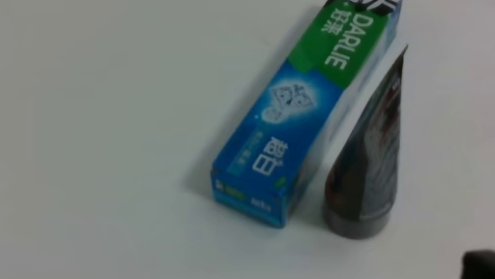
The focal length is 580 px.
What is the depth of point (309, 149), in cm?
41.3
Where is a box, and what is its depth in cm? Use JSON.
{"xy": [267, 165], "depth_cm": 40.5}
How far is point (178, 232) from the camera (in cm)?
42.3
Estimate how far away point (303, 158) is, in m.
0.407
